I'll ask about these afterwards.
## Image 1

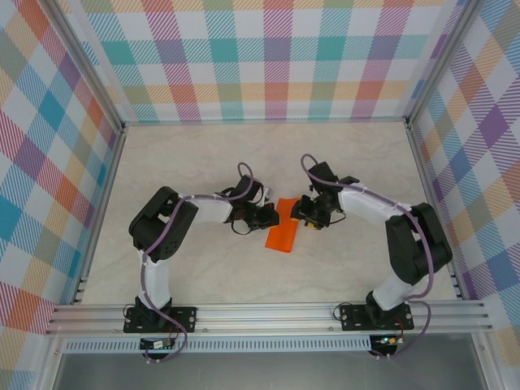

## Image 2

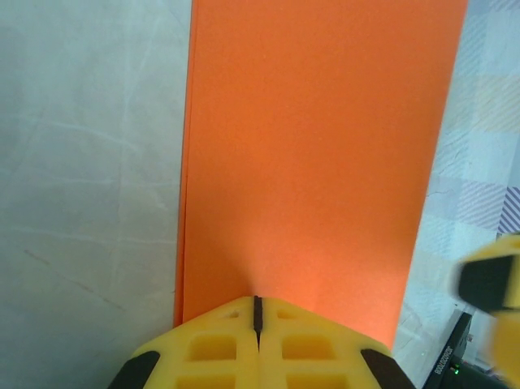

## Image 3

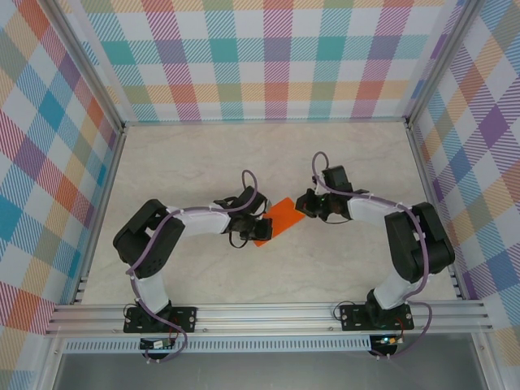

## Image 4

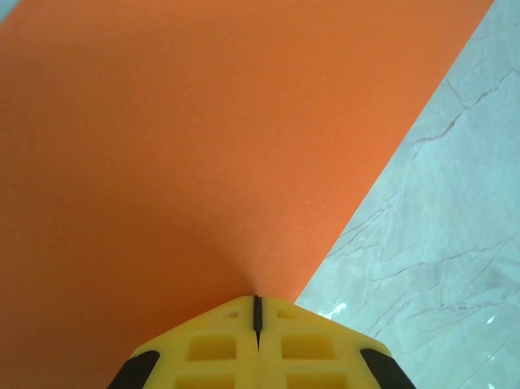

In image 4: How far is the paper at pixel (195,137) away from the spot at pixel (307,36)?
1.6 inches
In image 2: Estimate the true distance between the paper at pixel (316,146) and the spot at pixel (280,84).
0.9 inches
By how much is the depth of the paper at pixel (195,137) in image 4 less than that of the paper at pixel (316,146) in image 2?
0.9 inches
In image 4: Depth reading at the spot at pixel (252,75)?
3.2 inches
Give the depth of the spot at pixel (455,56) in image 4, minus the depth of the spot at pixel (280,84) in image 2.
1.3 inches
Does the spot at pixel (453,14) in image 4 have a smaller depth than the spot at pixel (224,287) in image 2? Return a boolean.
False
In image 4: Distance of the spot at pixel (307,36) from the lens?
3.4 inches
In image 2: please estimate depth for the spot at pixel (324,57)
3.6 inches
